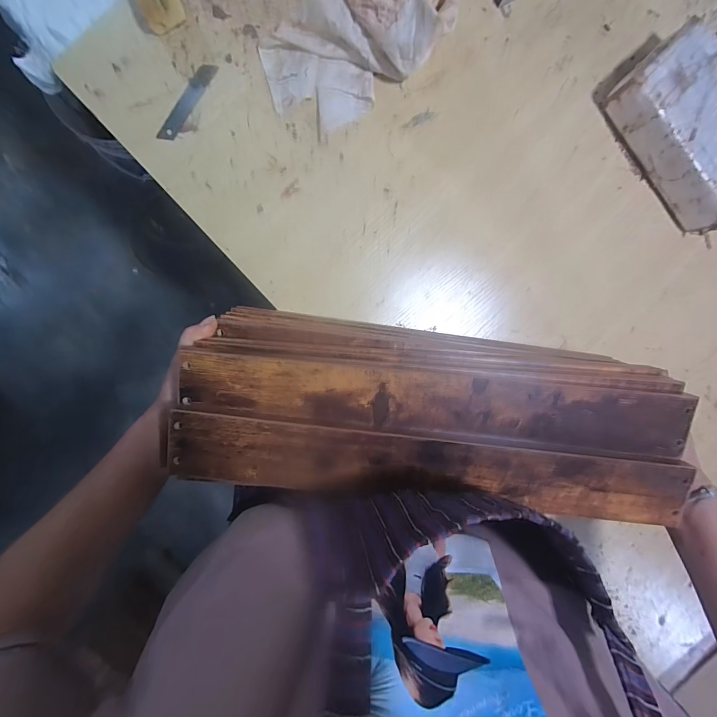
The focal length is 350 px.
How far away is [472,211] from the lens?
439mm

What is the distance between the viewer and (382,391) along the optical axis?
31.1 cm

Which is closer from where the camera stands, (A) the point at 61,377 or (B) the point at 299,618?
(B) the point at 299,618

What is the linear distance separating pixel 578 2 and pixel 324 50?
320 millimetres

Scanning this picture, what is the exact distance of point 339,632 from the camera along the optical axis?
177 millimetres

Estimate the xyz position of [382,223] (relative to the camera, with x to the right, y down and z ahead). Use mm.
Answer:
(31, -167, 431)

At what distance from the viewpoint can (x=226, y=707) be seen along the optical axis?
0.518 feet

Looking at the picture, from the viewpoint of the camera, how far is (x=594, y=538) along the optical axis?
51.2 centimetres

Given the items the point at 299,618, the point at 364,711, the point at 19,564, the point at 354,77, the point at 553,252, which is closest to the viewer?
the point at 364,711

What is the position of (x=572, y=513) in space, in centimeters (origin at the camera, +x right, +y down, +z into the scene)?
(19.6, 14.1, 31.8)

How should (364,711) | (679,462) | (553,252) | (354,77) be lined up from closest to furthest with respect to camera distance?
(364,711) < (679,462) < (354,77) < (553,252)

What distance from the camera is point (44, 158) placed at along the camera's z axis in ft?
3.82

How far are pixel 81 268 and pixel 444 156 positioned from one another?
133.6 cm

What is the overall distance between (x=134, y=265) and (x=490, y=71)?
1.24 metres

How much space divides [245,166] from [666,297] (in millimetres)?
581

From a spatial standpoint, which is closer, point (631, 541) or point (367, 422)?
point (367, 422)

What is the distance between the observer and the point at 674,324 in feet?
1.59

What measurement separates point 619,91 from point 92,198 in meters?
1.43

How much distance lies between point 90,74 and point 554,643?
25.77 inches

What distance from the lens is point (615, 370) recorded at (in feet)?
1.16

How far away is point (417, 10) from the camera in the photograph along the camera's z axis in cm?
33.4

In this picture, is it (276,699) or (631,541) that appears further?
(631,541)

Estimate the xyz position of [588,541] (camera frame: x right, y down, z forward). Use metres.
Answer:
(0.336, 0.267, 0.508)
